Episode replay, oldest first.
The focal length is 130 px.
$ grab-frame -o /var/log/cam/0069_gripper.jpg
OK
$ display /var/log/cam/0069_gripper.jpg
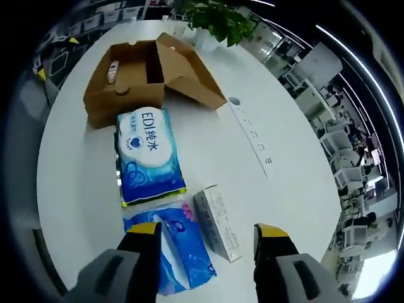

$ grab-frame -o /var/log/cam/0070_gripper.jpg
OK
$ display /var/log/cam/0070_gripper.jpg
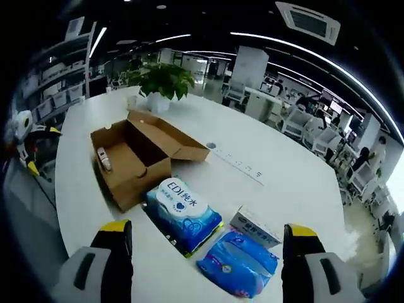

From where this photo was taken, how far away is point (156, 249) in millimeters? approximately 209 millimetres
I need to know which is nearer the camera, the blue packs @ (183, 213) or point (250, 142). the blue packs @ (183, 213)
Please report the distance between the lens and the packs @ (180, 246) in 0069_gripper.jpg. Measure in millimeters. approximately 139 millimetres
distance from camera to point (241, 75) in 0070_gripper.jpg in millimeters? approximately 4373 millimetres
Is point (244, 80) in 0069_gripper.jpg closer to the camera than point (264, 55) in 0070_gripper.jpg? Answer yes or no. yes
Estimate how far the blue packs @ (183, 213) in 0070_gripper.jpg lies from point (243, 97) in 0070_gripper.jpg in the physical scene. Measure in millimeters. approximately 3288 millimetres
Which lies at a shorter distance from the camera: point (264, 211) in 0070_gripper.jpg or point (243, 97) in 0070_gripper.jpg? point (264, 211) in 0070_gripper.jpg
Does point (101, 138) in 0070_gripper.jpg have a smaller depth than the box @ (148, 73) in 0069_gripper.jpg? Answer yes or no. no
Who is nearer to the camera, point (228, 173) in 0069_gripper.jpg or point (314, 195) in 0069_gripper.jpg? point (228, 173) in 0069_gripper.jpg
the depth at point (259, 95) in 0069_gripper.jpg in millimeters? approximately 481 millimetres
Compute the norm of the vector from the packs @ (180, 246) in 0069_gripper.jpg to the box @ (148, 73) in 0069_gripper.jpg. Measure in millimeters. approximately 432 millimetres
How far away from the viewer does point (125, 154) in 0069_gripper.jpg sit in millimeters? approximately 148 millimetres
